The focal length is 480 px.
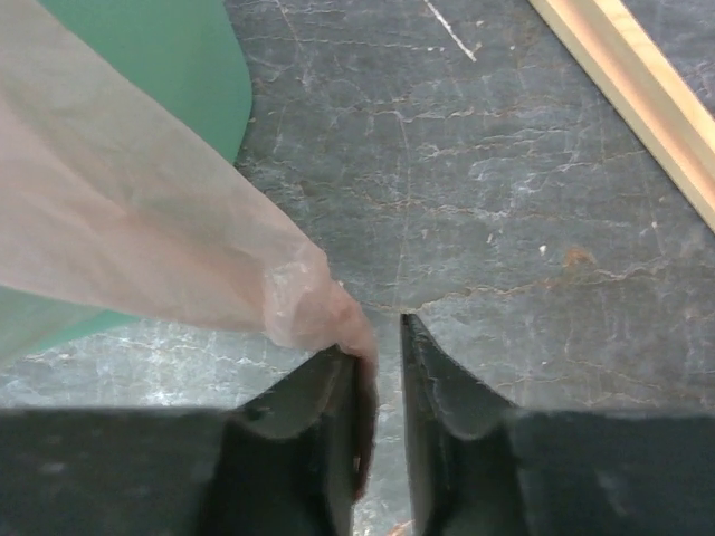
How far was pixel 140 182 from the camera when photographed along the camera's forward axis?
0.400ft

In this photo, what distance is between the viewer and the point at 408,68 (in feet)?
0.945

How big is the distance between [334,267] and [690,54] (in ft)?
0.852

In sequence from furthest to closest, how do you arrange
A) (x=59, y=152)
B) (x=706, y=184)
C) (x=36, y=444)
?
(x=706, y=184) > (x=59, y=152) > (x=36, y=444)

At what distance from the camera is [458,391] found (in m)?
0.085

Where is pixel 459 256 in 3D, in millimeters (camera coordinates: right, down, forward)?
(61, -7, 285)

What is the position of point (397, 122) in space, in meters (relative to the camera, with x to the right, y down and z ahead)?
(0.024, -0.087, 0.287)

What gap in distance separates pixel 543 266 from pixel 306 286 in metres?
0.197

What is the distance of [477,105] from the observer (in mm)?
288

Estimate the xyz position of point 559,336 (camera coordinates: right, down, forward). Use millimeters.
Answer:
(122, 42, 284)

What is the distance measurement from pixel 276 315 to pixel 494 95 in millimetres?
219

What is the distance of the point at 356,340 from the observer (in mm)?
119

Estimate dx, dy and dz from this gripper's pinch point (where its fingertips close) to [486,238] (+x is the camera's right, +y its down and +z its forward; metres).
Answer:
(0.070, -0.035, 0.137)

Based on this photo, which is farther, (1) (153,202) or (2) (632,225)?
(2) (632,225)

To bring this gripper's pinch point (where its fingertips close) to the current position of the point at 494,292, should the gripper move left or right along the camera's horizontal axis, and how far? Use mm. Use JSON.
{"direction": "right", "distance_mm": 75}

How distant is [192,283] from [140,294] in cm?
1.3

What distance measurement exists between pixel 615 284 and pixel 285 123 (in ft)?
0.725

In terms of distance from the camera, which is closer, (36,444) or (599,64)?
(36,444)

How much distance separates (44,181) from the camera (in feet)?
0.365

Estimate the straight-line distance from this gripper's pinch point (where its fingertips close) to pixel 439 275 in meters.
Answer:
0.143

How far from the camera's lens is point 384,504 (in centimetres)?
28.1

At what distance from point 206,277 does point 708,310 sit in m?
0.302

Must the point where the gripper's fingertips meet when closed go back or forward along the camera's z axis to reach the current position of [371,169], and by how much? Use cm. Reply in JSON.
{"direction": "forward", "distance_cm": 13.7}

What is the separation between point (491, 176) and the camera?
0.287m

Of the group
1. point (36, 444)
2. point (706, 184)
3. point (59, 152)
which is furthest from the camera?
point (706, 184)

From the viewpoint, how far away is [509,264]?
0.937ft

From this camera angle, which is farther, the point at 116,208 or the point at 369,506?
the point at 369,506
